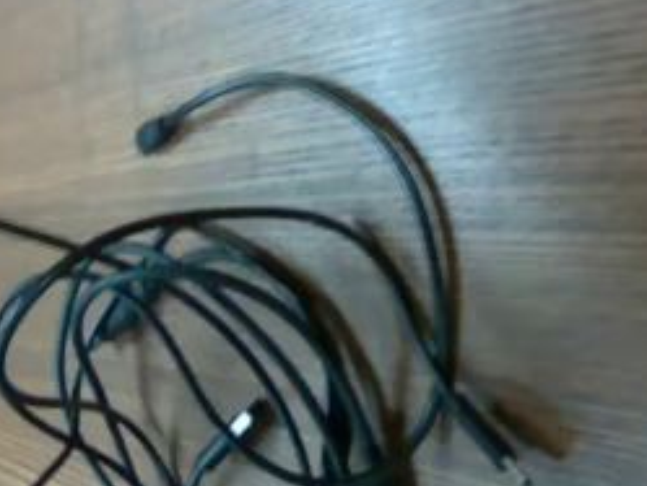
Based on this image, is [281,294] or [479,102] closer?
[479,102]

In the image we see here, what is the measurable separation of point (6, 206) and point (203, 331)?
6.18 inches

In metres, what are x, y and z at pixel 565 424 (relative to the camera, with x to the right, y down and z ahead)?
(0.056, 0.043, 0.206)

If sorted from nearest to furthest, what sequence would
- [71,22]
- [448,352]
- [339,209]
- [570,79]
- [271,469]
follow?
[570,79], [448,352], [339,209], [271,469], [71,22]

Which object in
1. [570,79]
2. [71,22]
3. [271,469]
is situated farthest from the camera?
[71,22]

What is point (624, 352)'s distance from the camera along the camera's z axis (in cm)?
19.5

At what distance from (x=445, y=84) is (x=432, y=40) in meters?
0.012

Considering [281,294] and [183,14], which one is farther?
[183,14]

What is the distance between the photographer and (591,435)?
0.201 meters

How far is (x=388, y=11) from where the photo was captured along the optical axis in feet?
0.759

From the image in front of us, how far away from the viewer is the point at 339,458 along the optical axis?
0.810 feet

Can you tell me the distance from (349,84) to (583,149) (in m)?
0.072

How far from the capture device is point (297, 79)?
0.832 ft

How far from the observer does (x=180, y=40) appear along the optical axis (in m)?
0.294

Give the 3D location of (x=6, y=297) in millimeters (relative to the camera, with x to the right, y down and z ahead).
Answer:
(-156, 27, 399)

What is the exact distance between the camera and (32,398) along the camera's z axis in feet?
1.278

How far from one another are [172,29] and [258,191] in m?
0.071

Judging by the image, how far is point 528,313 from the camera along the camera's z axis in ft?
0.688

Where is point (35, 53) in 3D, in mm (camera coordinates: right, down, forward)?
(-129, -85, 365)

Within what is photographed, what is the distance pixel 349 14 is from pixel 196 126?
7.6 cm

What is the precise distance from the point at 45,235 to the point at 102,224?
0.157 feet

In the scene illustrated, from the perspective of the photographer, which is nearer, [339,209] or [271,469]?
[339,209]

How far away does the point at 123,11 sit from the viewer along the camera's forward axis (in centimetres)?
31.6
